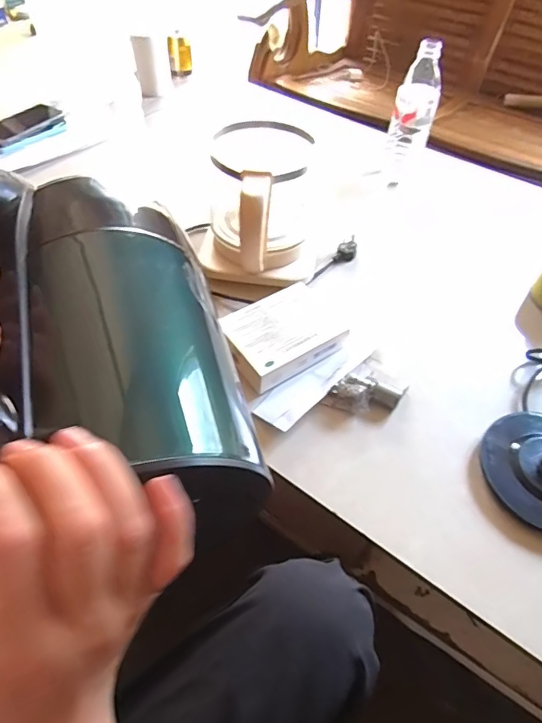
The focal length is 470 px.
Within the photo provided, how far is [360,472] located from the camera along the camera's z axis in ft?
1.689

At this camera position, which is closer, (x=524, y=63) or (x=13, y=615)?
(x=13, y=615)

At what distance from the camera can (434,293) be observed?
769 mm

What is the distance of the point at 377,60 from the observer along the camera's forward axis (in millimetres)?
1806

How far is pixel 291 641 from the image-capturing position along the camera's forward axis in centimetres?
34.0

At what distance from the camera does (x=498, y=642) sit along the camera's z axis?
70.0cm

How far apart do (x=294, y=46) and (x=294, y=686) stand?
1840 millimetres

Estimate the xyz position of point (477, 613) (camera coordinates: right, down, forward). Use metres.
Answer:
(0.190, 0.232, 0.432)

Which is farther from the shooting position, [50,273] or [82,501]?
[50,273]

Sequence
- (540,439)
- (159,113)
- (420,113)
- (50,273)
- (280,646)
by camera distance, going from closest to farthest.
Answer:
(50,273) → (280,646) → (540,439) → (420,113) → (159,113)

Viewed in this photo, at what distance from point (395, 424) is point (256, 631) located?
0.943 ft

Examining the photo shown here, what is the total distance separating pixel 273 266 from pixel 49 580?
1.842ft

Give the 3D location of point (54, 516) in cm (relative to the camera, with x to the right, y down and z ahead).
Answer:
(-7.5, 5.4, 16.2)

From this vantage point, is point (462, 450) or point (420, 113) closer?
point (462, 450)

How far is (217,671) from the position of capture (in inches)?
13.28

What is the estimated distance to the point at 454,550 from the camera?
0.461 metres

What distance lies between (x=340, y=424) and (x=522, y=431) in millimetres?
206

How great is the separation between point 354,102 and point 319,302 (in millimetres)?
1290

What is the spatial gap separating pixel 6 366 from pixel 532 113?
184.4cm

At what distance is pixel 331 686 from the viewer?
33.5 cm

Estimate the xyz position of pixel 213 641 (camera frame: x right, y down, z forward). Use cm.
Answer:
(-4.5, 21.9, 36.8)

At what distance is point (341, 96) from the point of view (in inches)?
64.88

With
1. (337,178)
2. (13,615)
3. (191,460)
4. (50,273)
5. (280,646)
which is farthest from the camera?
(337,178)
